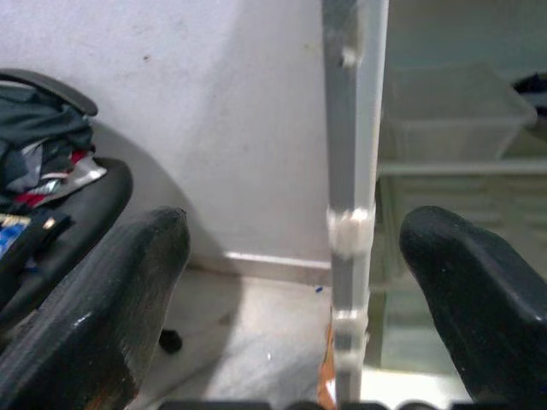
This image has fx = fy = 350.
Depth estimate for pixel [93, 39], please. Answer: 0.723 meters.
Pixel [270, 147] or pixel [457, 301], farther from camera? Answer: Pixel [270, 147].
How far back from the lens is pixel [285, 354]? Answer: 0.889 meters.
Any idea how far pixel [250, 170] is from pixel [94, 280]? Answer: 0.786 meters.
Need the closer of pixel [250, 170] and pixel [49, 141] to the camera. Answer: Pixel [49, 141].
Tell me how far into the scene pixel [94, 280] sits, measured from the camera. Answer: 0.062 meters.
